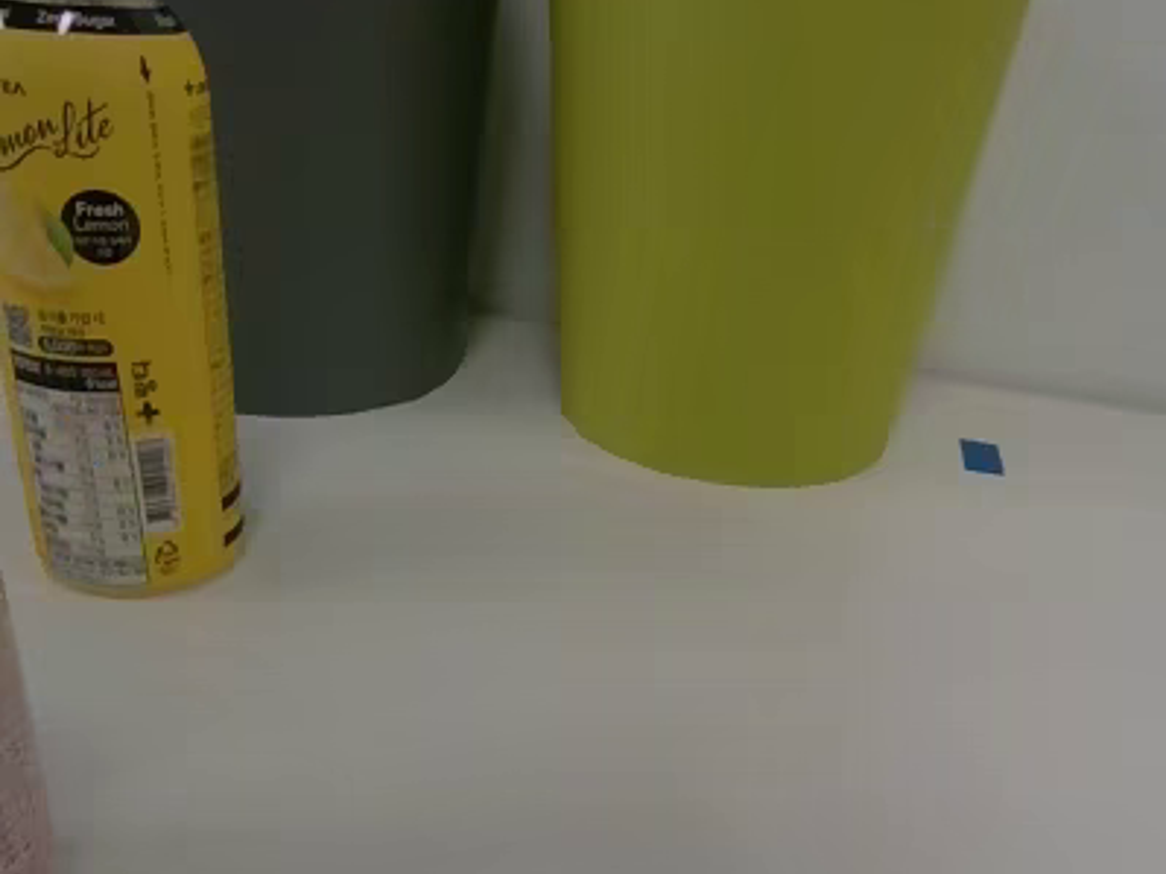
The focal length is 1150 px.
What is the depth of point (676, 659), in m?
0.372
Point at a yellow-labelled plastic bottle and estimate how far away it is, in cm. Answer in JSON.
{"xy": [109, 226], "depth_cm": 30.2}
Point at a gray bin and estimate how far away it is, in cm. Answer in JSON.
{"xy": [325, 109], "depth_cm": 42.4}
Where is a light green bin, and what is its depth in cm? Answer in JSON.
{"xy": [772, 150], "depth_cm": 40.8}
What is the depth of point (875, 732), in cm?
35.3
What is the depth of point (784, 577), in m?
0.429
